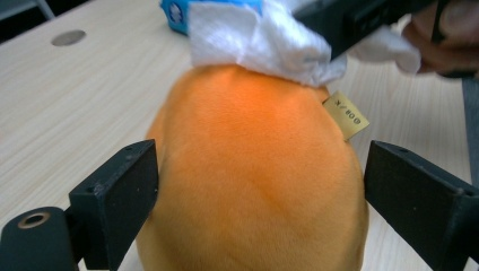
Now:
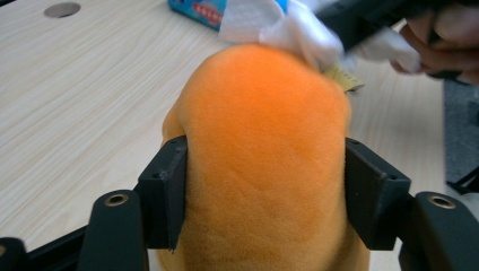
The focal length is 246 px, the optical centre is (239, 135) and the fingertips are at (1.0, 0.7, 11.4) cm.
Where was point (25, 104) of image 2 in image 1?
[25, 133]
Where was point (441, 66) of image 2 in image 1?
[451, 65]
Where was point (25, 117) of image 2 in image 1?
[24, 147]
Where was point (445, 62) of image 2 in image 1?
[456, 61]
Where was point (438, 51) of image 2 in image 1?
[447, 49]
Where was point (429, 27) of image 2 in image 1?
[434, 22]
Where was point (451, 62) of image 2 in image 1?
[463, 61]
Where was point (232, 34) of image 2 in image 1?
[204, 54]
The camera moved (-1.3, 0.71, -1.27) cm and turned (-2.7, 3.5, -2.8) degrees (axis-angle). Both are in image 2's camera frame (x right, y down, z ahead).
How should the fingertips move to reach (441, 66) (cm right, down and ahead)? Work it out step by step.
Same point in image 1: (451, 65)
Lens distortion: small
Without the rotation = (451, 65) rotated by (2.7, -3.5, 2.8) degrees = (432, 66)
Parallax in x = 432 - 441 = -9 px, too small to triangulate
Estimated depth: about 16.4 cm
Right of the camera: about 13.6 cm
Down from the camera: about -4.7 cm
Offset = (right, down, depth) - fingertips = (13.6, -4.7, 16.4) - (1.0, 0.7, 11.4) = (12.6, -5.4, 5.0) cm
Between the fingers? no
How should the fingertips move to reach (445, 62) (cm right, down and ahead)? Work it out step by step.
Same point in image 1: (456, 61)
Lens distortion: small
Without the rotation = (456, 61) rotated by (2.7, -3.5, 2.8) degrees = (437, 62)
Parallax in x = 437 - 445 = -8 px, too small to triangulate
Estimated depth: about 16.0 cm
Right of the camera: about 13.6 cm
Down from the camera: about -4.8 cm
Offset = (right, down, depth) - fingertips = (13.6, -4.8, 16.0) - (1.0, 0.7, 11.4) = (12.6, -5.5, 4.6) cm
Between the fingers? no
